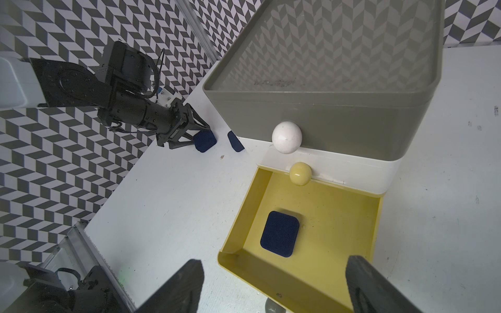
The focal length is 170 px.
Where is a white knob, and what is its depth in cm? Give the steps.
Location: (287, 136)
Edges: (272, 137), (302, 137)
Span in the image = 302 − 272 = 30 px
Physical span ≈ 2.7 cm
Distance = focal length × physical span / span in the image = 170 × 2.7 / 30 = 15.3 cm
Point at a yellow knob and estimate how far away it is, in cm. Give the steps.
Location: (300, 174)
Edges: (290, 169), (311, 178)
Span in the image = √((311 − 290)² + (178 − 169)²) = 23 px
Physical span ≈ 2.7 cm
Distance = focal length × physical span / span in the image = 170 × 2.7 / 23 = 20.0 cm
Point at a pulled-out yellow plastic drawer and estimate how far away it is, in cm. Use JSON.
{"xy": [303, 281], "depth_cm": 25.2}
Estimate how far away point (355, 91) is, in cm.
12.1
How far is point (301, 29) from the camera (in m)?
0.183
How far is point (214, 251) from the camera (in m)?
0.326
